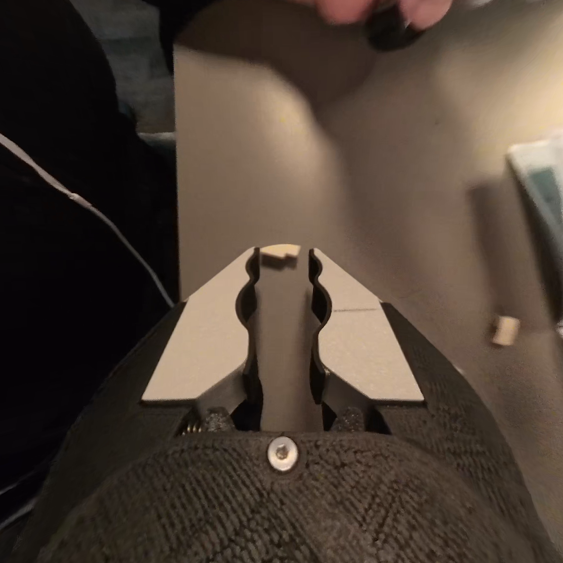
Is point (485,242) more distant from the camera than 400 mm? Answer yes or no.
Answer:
No
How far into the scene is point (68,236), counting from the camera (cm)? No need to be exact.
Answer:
~17 cm
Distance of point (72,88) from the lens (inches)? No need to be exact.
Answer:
~6 in
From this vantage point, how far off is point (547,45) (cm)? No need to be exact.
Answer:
~18 cm
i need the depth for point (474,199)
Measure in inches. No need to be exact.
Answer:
~7 in
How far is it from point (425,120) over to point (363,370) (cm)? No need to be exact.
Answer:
~19 cm
